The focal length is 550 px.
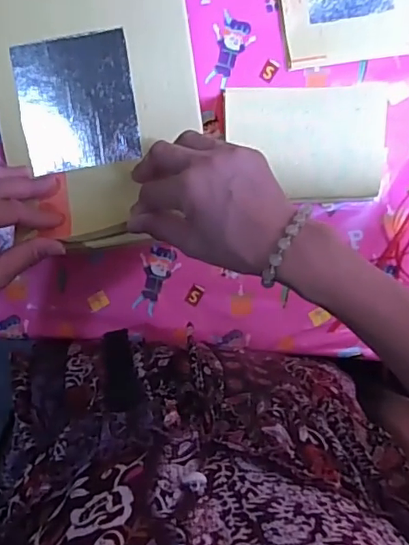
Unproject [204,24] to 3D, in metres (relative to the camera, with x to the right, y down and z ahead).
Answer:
(-0.002, -0.268, 0.599)

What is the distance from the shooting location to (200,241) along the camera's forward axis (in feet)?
1.244

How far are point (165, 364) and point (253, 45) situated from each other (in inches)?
14.45

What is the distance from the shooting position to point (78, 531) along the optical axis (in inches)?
9.62

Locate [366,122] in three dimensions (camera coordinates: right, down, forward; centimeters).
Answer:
(16.1, -15.1, 57.2)

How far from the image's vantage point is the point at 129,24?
0.420 m

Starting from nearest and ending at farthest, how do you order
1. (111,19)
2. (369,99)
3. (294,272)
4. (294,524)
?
(294,524), (294,272), (111,19), (369,99)

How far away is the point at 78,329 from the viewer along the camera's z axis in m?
0.600

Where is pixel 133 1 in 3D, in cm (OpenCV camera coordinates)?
(-5.5, -20.6, 41.6)

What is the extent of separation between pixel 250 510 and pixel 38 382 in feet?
0.924

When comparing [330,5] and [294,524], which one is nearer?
[294,524]

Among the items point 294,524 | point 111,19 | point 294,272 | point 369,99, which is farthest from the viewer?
point 369,99

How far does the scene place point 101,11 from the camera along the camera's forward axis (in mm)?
418

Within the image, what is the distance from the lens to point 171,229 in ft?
1.293

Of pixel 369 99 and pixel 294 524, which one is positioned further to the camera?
pixel 369 99

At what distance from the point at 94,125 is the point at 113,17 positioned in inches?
3.22

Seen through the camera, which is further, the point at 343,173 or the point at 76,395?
the point at 343,173

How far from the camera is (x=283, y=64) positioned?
0.609 metres

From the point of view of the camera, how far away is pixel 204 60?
1.968 feet

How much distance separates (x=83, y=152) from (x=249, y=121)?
203mm

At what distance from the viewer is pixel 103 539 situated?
9.21 inches

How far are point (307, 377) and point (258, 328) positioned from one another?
10.7cm

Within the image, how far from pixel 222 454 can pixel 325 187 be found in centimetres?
35.8
